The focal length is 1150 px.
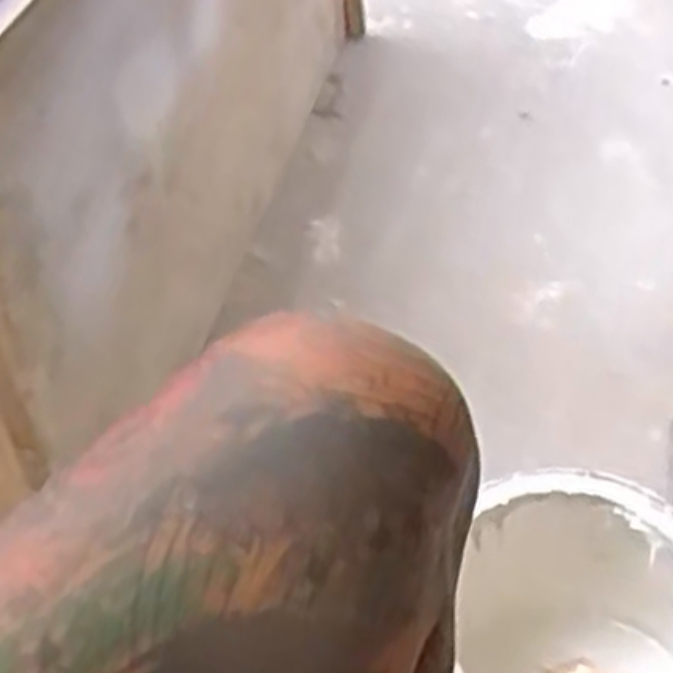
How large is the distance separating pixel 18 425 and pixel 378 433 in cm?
35.3

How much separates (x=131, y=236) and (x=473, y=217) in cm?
44.7

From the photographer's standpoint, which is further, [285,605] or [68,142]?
[68,142]

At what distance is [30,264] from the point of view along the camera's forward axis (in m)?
0.70

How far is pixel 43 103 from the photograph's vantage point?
27.69 inches

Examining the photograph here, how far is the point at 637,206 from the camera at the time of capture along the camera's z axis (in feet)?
3.77

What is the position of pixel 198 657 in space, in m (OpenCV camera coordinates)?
(-0.044, 0.102, 0.381)

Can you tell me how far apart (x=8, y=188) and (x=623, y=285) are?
0.57 metres

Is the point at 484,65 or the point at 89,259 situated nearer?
the point at 89,259

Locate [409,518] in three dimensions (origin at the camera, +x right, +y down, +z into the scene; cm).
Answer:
(2.6, 6.4, 41.3)

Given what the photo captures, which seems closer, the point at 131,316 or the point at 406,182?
the point at 131,316

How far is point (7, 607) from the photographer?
388 millimetres

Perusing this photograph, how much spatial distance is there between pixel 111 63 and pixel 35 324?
0.20 m

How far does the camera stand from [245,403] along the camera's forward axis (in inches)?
16.30

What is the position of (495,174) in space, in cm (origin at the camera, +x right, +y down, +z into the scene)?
(18.2, -18.5, 130.2)

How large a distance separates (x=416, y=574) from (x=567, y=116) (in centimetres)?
105.5

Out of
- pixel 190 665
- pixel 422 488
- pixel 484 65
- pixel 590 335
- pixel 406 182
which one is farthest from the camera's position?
pixel 484 65

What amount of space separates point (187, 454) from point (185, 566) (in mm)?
38

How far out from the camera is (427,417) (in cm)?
42.3

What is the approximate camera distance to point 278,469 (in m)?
0.40

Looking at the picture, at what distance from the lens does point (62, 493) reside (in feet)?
1.36

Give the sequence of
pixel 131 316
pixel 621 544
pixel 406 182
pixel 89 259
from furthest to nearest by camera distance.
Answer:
pixel 406 182 > pixel 131 316 > pixel 89 259 > pixel 621 544

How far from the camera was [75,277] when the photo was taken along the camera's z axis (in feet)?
2.51
